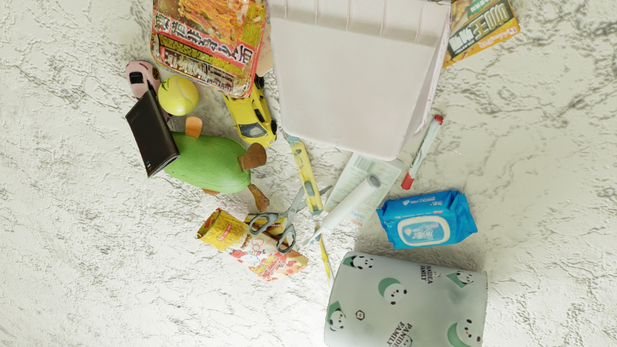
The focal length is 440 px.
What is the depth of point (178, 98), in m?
0.705
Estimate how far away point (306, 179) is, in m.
0.779
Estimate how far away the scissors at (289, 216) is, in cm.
82.1
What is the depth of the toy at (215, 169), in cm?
79.4
